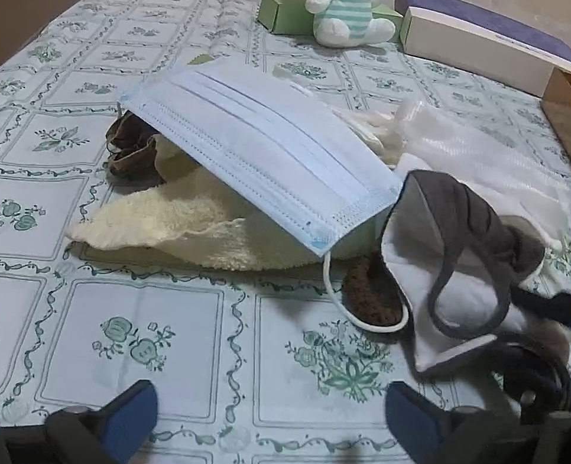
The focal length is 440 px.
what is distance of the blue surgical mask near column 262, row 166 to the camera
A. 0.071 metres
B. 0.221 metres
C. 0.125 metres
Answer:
B
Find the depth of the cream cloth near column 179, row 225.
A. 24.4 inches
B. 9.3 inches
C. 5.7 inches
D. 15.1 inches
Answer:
B
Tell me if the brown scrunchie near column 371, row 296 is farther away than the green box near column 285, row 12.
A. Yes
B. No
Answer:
B
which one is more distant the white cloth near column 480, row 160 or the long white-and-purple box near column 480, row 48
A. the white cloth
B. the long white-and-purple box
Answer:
B
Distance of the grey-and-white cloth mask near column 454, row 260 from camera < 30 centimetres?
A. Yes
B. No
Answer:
A
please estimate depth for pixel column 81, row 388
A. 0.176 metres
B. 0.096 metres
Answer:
A
